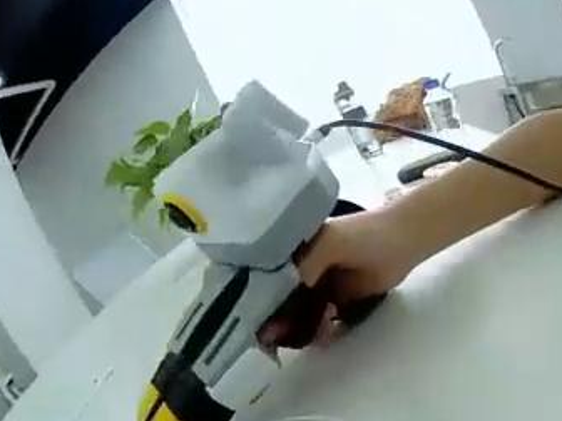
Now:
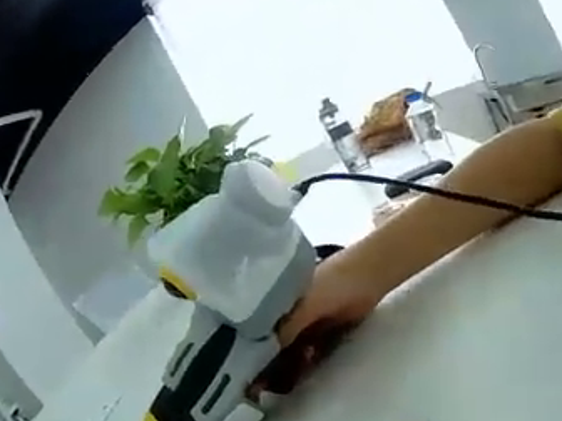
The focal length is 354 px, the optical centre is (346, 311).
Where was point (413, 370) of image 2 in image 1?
[428, 360]
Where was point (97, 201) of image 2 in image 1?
[104, 172]
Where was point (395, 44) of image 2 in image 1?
[415, 33]
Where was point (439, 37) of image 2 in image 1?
[460, 30]
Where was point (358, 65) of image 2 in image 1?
[377, 52]
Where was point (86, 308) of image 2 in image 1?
[86, 280]
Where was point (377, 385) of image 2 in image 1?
[387, 374]
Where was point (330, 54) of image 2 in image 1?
[349, 39]
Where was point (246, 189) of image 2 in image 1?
moved
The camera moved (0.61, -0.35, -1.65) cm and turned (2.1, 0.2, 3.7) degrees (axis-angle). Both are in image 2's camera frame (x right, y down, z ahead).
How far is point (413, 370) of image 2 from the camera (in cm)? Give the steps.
Match in image 1: (428, 360)
Lens distortion: small
Corrected for the turn = (428, 360) rotated by (-2.1, -0.2, -3.7) degrees = (431, 368)
Shift in x = 431 - 413 = 18 px
Pixels from centre = 431 - 346 = 85 px
Depth = (focal length × move right - pixels from centre × move ahead) / shift = (354 × 0.61 - 85 × (-1.65)) / 18 = (215.94 - (-140.25)) / 18 = 356.19 / 18 = 19.8 cm
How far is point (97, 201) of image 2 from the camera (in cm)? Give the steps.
Match in image 1: (104, 172)
Lens distortion: too large to triangulate
Estimated depth ≈ 230.1 cm
